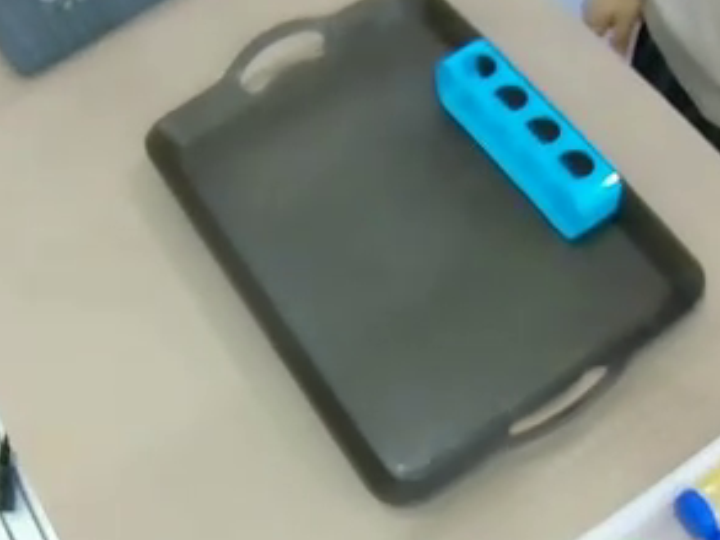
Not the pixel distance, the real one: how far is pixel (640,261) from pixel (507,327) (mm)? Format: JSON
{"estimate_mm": 115}

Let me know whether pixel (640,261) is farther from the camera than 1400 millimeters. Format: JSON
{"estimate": false}

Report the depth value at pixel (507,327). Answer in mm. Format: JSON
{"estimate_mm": 641}

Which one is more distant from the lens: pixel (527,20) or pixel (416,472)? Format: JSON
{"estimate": "pixel (527,20)"}

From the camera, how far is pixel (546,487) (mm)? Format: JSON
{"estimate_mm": 588}

